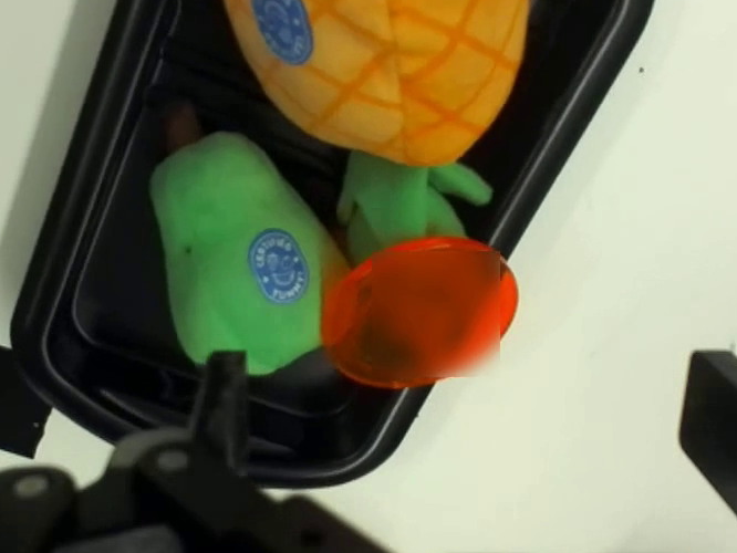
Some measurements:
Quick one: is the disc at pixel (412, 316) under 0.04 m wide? no
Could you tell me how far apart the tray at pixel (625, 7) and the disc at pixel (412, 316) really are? roughly 0.117 m
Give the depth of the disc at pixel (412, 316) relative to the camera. roughly 0.267 m
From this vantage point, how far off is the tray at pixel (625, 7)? roughly 0.252 m
